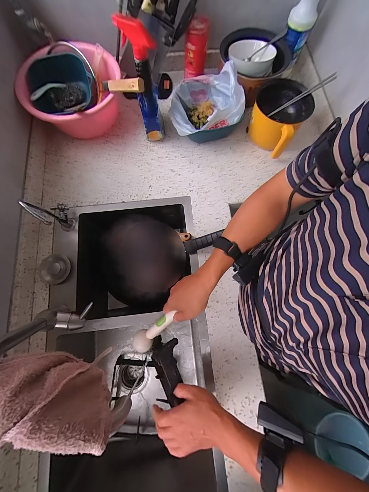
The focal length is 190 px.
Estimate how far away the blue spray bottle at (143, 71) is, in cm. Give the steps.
Edge pixels: (124, 15), (161, 139)
True size ≈ 36.1 cm
Size in pixels = √((161 - 124)² + (139 - 15)²) = 129 px
Distance = focal length · true size / size in pixels = 190 · 36.1 / 129 = 53.2 cm
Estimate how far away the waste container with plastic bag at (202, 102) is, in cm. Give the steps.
Edge pixels: (171, 121), (244, 90)
True size ≈ 25.2 cm
Size in pixels = √((244 - 171)² + (121 - 90)²) = 79 px
Distance = focal length · true size / size in pixels = 190 · 25.2 / 79 = 60.6 cm
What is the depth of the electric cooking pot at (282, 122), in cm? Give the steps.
Edge pixels: (301, 83), (254, 144)
True size ≈ 24.9 cm
Size in pixels = √((301 - 254)² + (144 - 83)²) = 77 px
Distance = focal length · true size / size in pixels = 190 · 24.9 / 77 = 61.4 cm
